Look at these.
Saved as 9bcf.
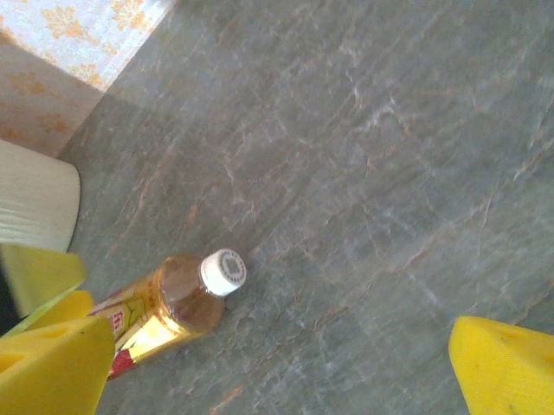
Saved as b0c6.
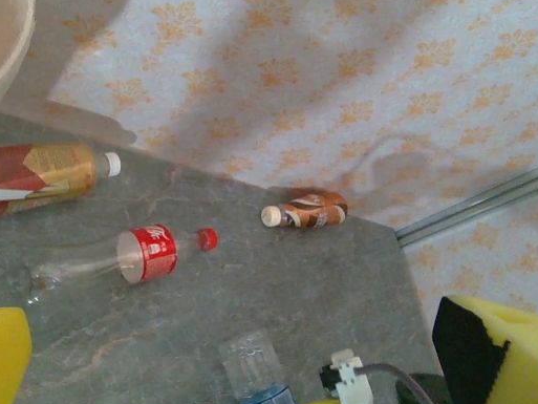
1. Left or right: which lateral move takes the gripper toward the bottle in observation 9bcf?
left
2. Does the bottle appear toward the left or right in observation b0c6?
left
